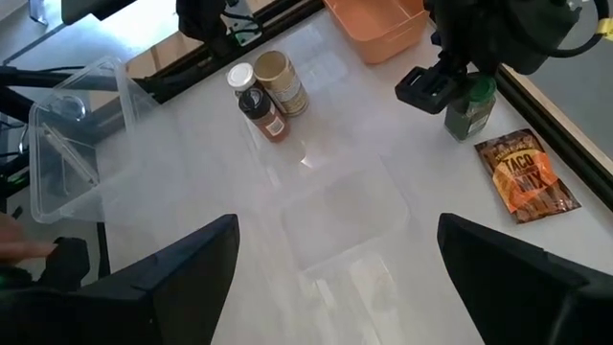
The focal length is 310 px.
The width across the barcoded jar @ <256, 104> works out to 42 millimetres.
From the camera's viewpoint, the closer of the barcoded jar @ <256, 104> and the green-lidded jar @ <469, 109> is the green-lidded jar.
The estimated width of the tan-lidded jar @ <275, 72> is 50 millimetres.
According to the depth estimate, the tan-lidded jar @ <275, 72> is 475 millimetres from the camera.
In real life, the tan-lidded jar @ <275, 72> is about 118 millimetres long.
